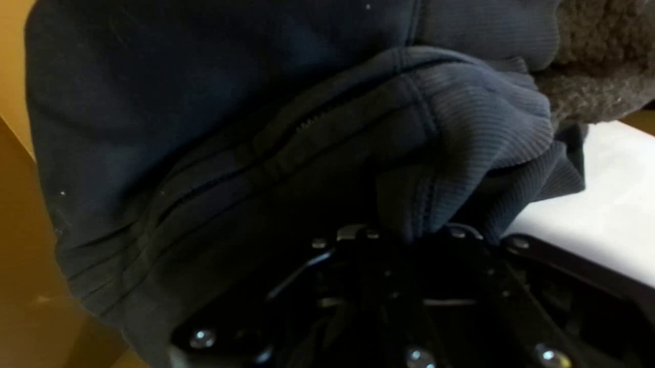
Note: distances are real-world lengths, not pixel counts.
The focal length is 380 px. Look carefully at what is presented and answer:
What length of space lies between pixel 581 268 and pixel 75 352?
0.440 metres

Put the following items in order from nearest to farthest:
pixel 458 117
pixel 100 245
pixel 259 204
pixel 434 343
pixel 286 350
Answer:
pixel 434 343 → pixel 286 350 → pixel 458 117 → pixel 259 204 → pixel 100 245

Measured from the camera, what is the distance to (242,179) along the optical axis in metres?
0.149

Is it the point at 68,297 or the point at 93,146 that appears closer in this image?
the point at 93,146

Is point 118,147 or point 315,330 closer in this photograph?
point 315,330

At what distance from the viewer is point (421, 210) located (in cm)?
12.7

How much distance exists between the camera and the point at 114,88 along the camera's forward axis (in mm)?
142

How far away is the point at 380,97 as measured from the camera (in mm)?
132

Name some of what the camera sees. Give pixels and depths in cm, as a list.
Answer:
- hoodie (204, 168): 15.0 cm

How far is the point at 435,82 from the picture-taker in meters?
0.129

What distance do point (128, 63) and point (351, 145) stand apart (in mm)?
88

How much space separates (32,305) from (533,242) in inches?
16.79

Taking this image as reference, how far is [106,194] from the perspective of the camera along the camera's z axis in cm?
16.1

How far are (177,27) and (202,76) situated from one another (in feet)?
0.060

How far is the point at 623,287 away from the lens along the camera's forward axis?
0.327ft

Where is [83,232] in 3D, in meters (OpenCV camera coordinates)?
(-0.110, 0.021, 0.168)

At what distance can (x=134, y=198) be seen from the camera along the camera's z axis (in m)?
0.165

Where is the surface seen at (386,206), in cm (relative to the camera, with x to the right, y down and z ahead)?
(2.0, 0.7, 13.2)
